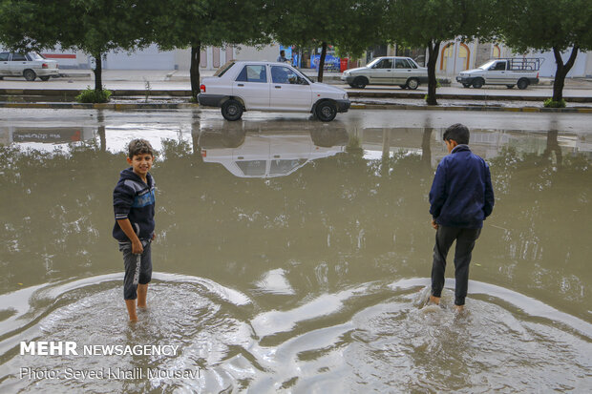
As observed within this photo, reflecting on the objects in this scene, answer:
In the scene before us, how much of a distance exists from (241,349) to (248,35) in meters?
17.0

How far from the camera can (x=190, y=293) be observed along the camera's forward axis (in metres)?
4.79

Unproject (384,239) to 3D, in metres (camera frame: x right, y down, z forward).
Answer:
(1.01, 0.49, 6.30)

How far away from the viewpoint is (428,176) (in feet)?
30.8

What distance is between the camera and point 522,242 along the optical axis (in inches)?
247

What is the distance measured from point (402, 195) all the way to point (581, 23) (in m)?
14.7

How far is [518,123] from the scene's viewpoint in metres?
17.1

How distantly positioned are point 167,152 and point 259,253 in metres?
5.71

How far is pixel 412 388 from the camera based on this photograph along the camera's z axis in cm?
353

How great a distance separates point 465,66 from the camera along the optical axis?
4169 cm

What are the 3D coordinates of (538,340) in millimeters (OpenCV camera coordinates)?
(1833, 1085, 4156)

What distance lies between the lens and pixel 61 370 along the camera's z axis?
11.9ft

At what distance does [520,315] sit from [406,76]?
25876 mm

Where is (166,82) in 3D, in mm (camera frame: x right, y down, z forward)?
(-7451, -6598, 31609)

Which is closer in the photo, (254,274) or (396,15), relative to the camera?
(254,274)

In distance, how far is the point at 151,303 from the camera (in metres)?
4.54

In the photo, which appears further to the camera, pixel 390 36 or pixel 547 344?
pixel 390 36

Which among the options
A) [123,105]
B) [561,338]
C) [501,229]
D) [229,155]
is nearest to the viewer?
[561,338]

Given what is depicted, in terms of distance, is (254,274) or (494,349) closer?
(494,349)

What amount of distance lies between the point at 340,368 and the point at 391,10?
62.3ft

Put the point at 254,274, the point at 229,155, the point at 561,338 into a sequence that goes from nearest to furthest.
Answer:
the point at 561,338 → the point at 254,274 → the point at 229,155

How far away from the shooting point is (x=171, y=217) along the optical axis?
22.4ft

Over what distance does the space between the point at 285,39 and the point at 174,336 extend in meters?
18.1
